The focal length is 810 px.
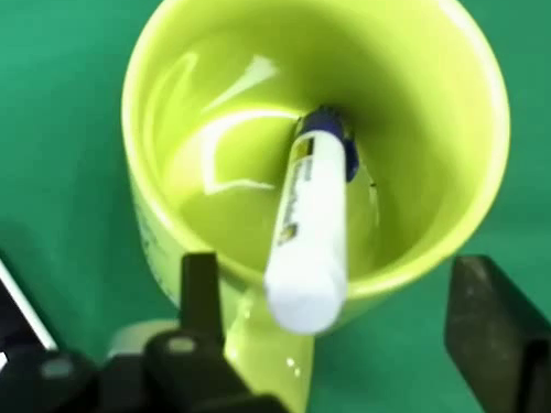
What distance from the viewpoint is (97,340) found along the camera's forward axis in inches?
9.86

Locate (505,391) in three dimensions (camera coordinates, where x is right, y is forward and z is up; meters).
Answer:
(0.039, 0.144, -0.032)

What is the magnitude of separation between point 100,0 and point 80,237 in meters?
0.087

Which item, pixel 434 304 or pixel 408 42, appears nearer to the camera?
pixel 408 42

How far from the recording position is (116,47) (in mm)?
279

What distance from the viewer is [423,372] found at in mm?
262

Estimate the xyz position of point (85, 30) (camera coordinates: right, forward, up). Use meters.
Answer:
(-0.067, 0.279, 0.062)

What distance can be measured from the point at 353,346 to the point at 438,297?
0.108 feet

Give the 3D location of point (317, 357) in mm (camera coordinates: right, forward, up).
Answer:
(13, 259, -48)

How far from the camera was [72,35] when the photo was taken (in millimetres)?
278

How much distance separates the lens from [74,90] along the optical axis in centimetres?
27.3

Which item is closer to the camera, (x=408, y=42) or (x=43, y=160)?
(x=408, y=42)

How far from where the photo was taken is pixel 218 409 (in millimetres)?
101

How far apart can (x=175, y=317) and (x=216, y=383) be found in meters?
0.146

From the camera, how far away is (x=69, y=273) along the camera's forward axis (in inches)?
10.04

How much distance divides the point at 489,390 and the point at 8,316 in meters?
0.152

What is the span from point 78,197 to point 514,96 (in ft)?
0.510

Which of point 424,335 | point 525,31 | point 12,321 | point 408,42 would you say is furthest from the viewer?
point 525,31

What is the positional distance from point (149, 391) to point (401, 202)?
0.383 feet

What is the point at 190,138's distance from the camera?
0.240 metres

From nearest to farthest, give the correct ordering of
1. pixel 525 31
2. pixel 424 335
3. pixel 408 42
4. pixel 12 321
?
1. pixel 408 42
2. pixel 12 321
3. pixel 424 335
4. pixel 525 31

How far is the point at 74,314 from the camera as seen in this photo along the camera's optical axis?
0.252 metres

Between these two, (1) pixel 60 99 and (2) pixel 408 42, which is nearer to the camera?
(2) pixel 408 42
